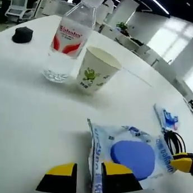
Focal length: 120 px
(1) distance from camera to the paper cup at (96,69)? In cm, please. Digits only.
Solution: 20.3
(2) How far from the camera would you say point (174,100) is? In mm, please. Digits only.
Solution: 757
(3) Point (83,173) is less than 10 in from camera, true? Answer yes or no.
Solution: yes
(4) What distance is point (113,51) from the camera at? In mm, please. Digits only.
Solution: 656
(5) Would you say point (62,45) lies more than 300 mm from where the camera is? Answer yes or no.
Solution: no
